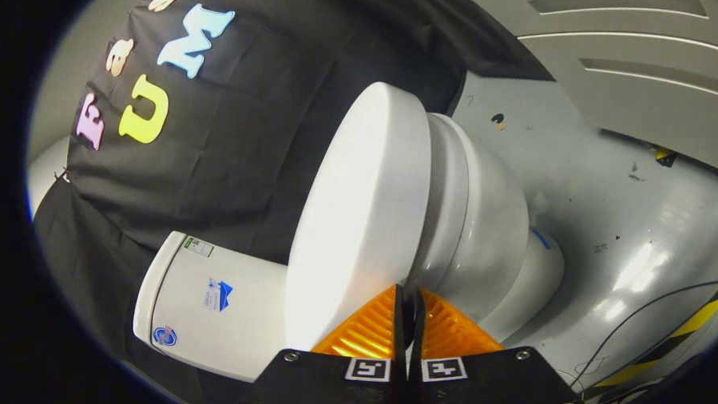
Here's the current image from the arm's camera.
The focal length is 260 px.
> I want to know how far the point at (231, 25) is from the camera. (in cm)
75.5
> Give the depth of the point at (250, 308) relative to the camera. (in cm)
42.0
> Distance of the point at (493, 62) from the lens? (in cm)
75.8
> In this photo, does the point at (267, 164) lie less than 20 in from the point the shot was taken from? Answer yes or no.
No.
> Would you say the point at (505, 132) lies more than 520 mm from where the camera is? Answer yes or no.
Yes.
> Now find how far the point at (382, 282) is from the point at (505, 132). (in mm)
761
